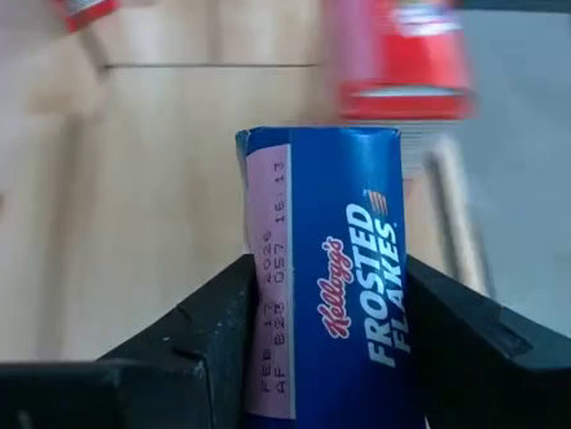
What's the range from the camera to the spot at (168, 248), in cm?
22.9
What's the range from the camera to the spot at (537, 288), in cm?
112.4
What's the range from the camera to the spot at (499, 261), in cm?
114.1
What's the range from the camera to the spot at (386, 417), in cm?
8.1
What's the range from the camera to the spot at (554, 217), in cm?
119.5
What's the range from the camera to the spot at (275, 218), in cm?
8.7
